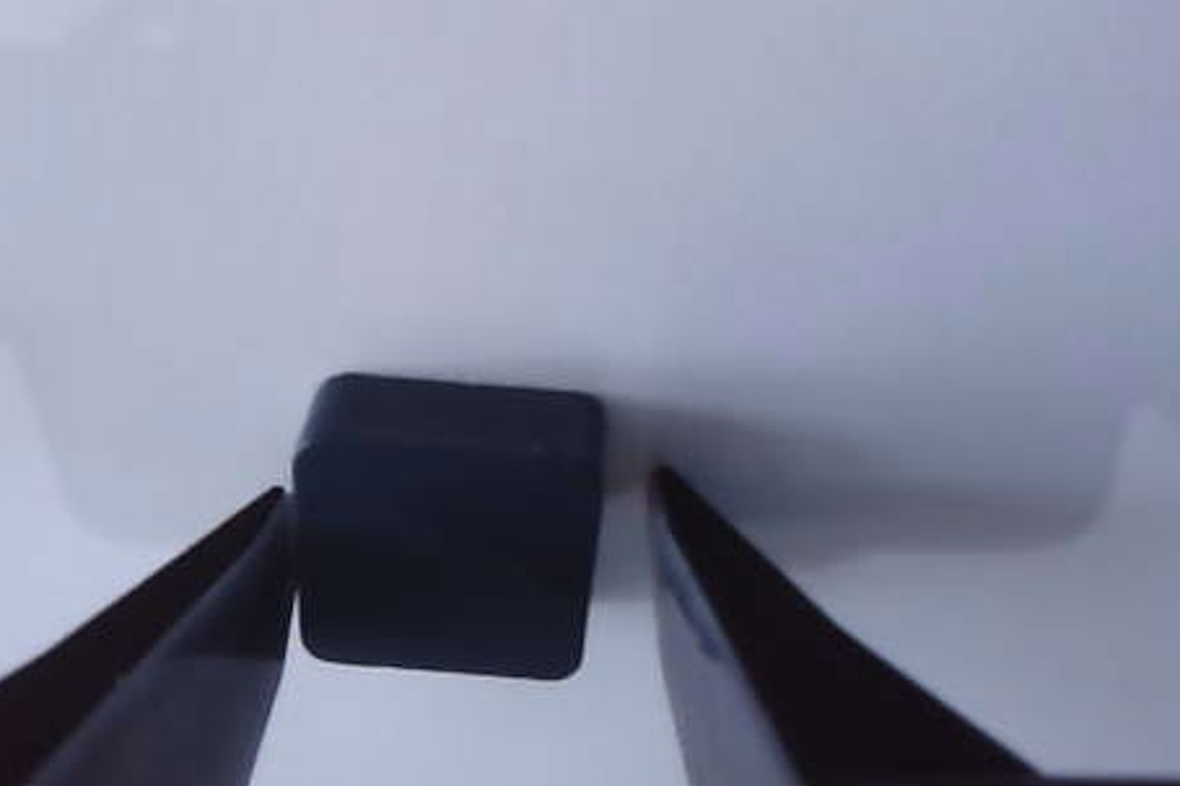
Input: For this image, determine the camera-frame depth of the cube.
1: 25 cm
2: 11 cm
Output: 2
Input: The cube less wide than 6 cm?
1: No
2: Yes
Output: 2
